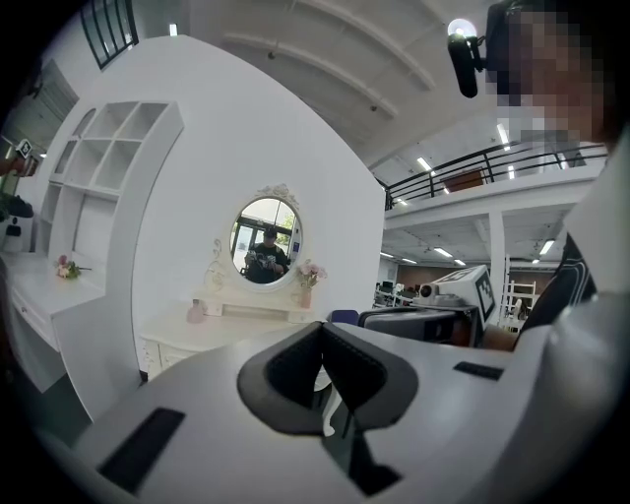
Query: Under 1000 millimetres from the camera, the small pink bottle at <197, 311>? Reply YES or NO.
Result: YES
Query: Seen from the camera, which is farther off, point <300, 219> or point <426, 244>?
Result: point <426, 244>
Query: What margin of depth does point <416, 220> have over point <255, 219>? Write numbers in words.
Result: two thousand four hundred five millimetres
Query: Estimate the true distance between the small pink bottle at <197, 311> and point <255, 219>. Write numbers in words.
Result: six hundred twenty millimetres
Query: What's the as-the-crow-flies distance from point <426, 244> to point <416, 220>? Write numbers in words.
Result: two thousand one hundred five millimetres
